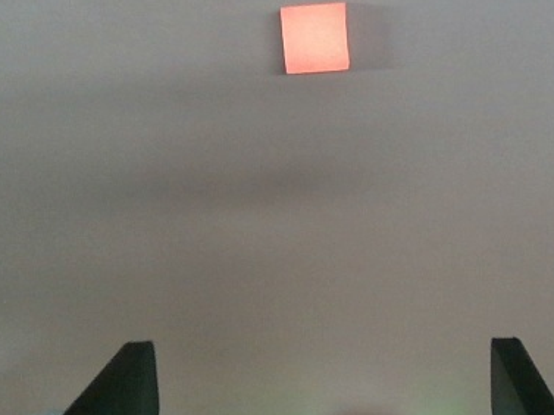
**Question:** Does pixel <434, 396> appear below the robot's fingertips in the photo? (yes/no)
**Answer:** Yes.

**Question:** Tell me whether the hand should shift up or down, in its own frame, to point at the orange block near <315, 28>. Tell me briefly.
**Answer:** Shift up.

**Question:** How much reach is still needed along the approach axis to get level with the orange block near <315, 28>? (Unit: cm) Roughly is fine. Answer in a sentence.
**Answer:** In the pointing direction, the distance still to close between the jaws and the orange block near <315, 28> is 39 centimetres.

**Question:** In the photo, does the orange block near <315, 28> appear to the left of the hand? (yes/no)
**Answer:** Yes.

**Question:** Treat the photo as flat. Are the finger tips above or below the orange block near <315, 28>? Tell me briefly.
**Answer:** In the photo, the finger tips are below the orange block near <315, 28>.

